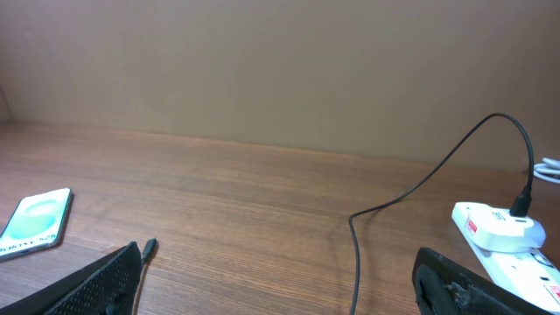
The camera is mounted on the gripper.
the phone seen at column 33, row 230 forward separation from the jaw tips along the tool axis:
23.0 cm
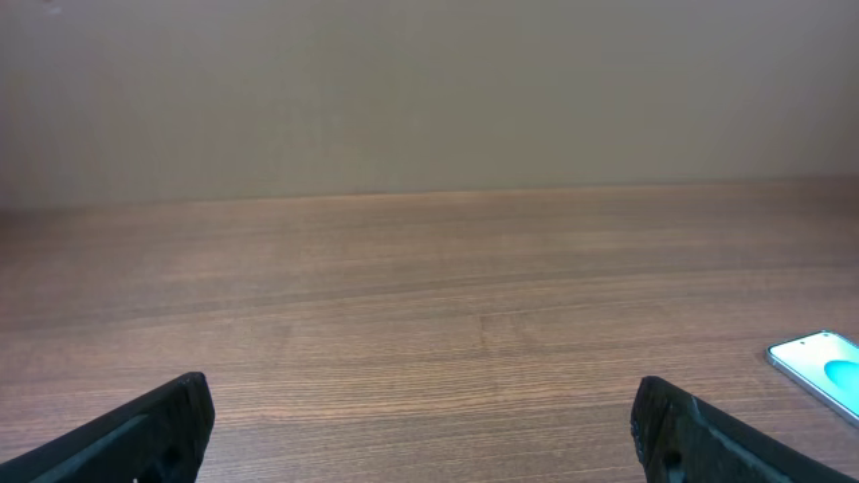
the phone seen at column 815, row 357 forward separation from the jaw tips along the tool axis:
18.6 cm
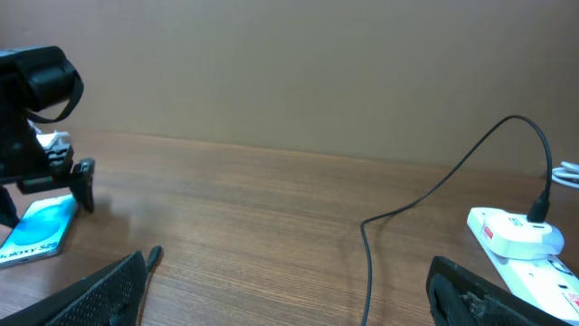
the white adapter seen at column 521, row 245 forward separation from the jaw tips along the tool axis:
17.2 cm
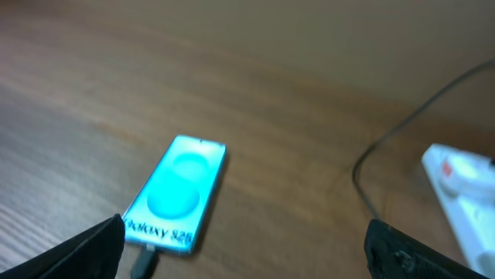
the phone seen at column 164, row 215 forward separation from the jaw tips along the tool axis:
10.8 cm
